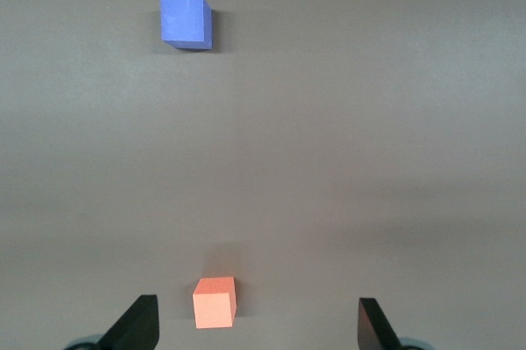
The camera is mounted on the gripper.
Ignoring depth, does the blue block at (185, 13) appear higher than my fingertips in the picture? Yes.
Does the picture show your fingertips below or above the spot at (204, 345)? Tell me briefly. The fingertips appear above the spot at (204, 345) in the picture.
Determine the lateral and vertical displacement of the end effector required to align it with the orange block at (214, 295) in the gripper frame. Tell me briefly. Move 10.0 cm to the left and 17.4 cm down.
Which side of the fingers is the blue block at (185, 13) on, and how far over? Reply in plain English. Roughly 12.4 cm to the left for the blue block at (185, 13).
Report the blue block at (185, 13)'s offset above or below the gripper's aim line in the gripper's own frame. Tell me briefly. Move 25.5 cm up.
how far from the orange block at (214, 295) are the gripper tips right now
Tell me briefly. The fingertips are 42.8 cm from the orange block at (214, 295).
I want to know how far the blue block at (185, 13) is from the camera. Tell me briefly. About 47.3 cm from the camera.
